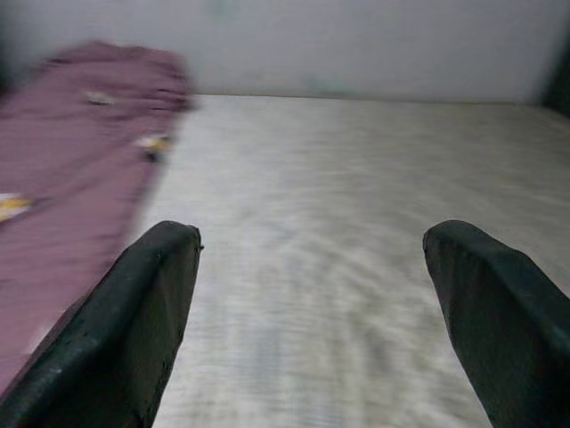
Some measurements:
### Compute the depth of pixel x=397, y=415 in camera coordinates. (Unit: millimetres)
I'd say 393 millimetres.

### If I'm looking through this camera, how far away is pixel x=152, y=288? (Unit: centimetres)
Somewhere near 7 centimetres.

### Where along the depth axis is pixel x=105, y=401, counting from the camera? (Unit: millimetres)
Roughly 57 millimetres from the viewpoint.

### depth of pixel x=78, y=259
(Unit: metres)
About 0.52 metres.

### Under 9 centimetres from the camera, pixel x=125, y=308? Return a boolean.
true

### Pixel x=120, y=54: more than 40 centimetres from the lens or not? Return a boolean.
true

